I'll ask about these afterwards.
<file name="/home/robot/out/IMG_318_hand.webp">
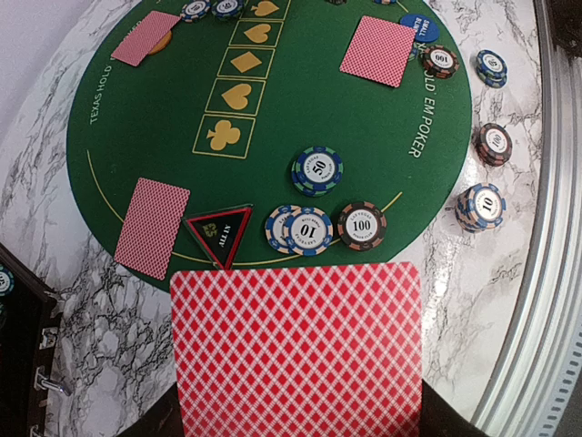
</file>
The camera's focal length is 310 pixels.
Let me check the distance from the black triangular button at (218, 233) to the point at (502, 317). 27.7 cm
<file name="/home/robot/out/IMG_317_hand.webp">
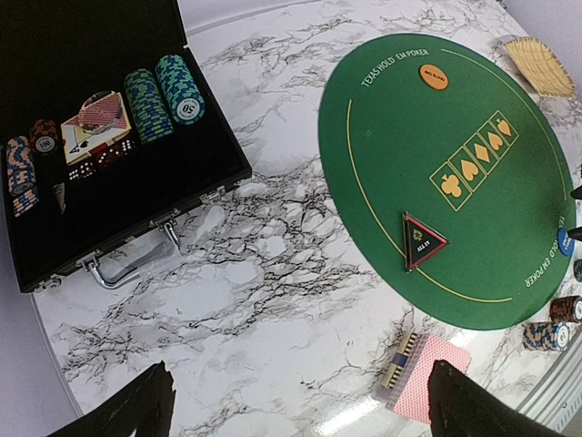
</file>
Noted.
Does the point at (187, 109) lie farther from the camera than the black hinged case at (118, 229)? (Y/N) Y
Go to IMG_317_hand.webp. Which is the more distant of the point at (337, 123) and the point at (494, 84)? the point at (494, 84)
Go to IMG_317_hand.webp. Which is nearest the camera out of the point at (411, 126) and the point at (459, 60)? the point at (411, 126)
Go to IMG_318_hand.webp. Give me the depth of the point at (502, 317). 23.8 cm
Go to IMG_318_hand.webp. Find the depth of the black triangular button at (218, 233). 26.2 cm
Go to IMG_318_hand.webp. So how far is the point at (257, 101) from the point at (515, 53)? 33.5 cm
